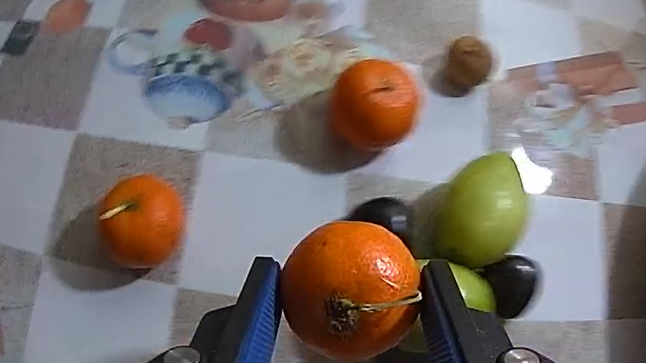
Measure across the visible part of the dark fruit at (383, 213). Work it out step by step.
Actual size ≈ 2.2 cm
Edge pixels: (361, 203), (412, 227)
Apparent size = √((412 − 361)² + (227 − 203)²) = 56 px
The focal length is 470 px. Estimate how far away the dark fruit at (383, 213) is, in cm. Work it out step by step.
Distance = focal length × actual size / apparent size = 470 × 2.2 / 56 = 18.5 cm
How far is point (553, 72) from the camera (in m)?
0.24
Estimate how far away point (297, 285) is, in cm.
11.2
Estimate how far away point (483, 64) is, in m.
0.22
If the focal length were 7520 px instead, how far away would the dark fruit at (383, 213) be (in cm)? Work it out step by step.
Distance = focal length × actual size / apparent size = 7520 × 2.2 / 56 = 295.4 cm
